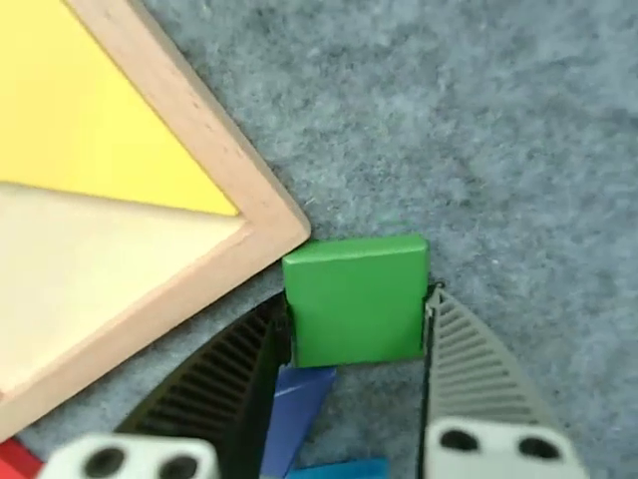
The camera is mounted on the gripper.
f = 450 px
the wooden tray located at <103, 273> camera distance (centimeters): 12
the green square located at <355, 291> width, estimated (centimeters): 3
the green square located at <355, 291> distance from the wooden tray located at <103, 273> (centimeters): 7
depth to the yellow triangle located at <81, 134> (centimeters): 9
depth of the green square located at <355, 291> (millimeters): 109
